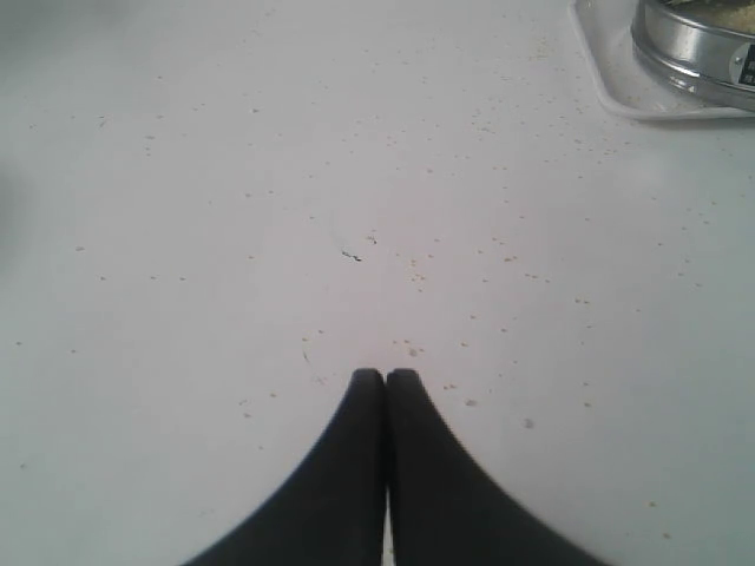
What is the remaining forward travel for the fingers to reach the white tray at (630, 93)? That'd be 32.4 cm.
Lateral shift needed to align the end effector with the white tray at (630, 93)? Approximately 17.7 cm right.
